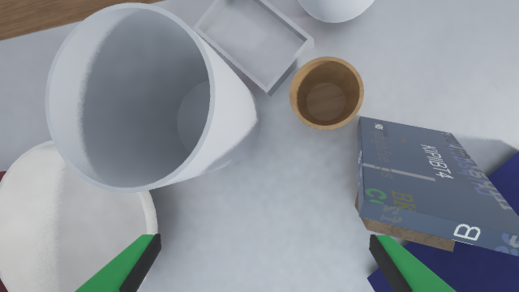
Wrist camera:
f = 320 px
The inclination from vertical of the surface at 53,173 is 40°.
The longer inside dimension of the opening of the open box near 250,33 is 8.1 centimeters.
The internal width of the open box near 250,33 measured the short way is 5.0 centimeters.
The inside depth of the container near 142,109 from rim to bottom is 13.3 centimeters.
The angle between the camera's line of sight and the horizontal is 78°.
